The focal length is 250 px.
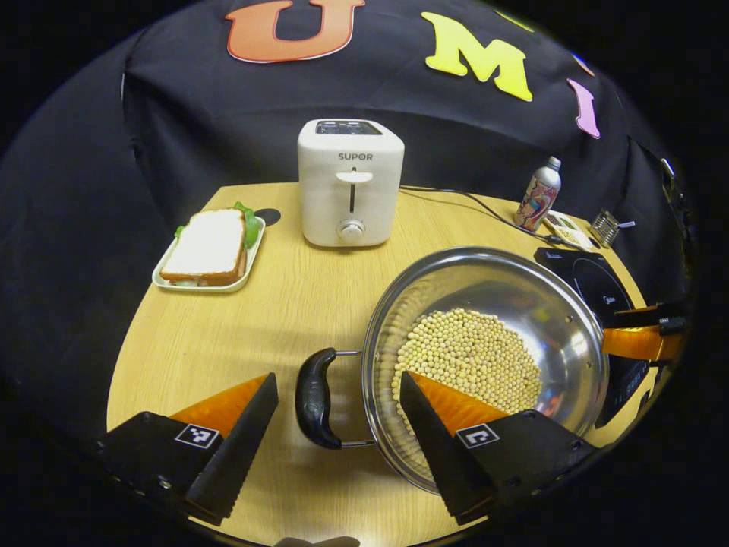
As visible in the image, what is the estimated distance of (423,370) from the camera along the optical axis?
20.6 centimetres

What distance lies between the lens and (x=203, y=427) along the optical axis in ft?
0.207

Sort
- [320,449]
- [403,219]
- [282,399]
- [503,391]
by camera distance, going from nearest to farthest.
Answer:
[320,449] → [282,399] → [503,391] → [403,219]

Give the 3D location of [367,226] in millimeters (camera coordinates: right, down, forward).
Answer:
(5, -63, 283)

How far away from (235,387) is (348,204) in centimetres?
22.2

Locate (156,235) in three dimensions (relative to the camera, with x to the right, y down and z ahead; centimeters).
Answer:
(-48.7, -10.5, 41.0)

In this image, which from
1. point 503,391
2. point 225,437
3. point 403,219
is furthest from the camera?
point 403,219

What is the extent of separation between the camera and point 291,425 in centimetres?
15.3

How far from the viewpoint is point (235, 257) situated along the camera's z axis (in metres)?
0.234

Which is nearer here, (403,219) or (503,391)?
(503,391)

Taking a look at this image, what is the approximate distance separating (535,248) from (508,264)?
9.18 inches

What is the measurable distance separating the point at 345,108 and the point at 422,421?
0.556m

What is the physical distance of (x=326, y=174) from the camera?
22.4 cm

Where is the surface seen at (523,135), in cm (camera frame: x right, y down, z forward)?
(44.8, -42.7, 45.4)

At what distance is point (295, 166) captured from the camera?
0.472 meters

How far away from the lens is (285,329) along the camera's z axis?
218 millimetres

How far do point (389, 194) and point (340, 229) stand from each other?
72mm

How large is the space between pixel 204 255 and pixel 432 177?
1.747 ft

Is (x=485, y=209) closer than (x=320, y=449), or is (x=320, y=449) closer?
(x=320, y=449)

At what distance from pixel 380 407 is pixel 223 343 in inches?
6.30

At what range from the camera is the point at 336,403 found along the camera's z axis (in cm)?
17.4

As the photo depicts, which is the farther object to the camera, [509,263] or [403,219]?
[403,219]

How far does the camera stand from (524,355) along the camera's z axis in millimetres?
221
